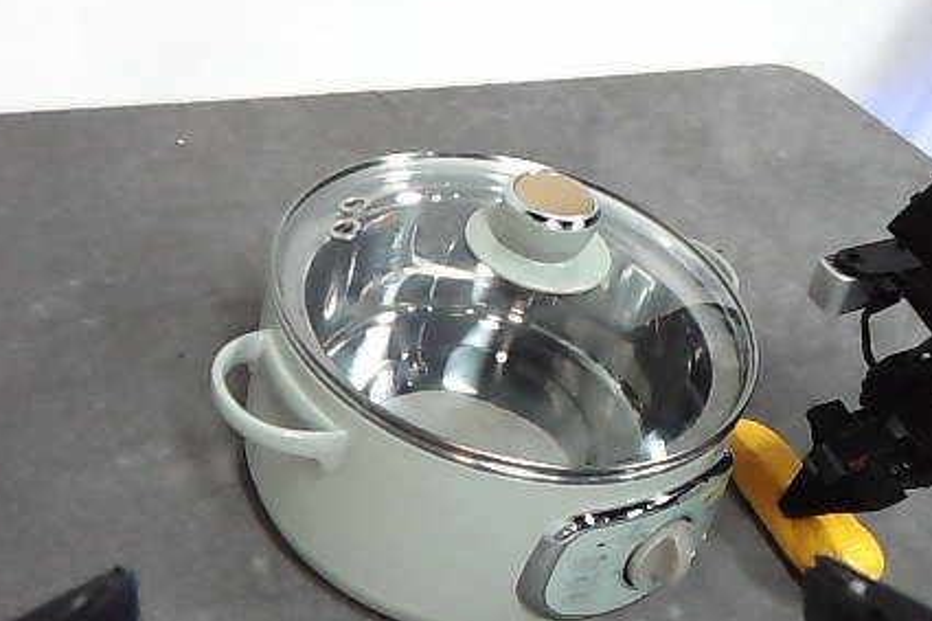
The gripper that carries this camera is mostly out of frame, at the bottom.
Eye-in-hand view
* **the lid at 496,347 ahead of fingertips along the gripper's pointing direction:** 432 millimeters.
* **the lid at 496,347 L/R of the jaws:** Right.
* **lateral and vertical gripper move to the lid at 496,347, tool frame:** Right 14 millimeters, then down 104 millimeters.
